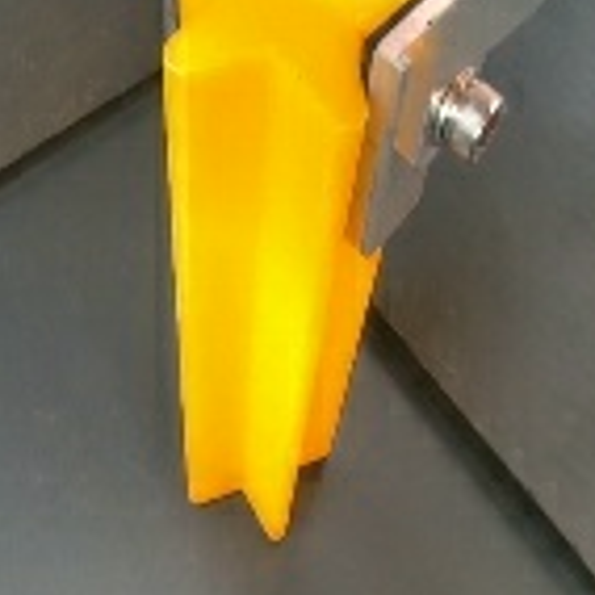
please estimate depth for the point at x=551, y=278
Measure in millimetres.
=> About 239 millimetres
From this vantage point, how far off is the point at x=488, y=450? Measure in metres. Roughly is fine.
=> About 0.26 metres
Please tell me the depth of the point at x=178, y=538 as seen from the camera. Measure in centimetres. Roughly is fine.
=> About 23 centimetres
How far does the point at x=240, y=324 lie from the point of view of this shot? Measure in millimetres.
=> About 173 millimetres
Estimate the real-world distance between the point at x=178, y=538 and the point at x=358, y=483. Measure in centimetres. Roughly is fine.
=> About 7 centimetres
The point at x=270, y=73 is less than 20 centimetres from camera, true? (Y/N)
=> Y
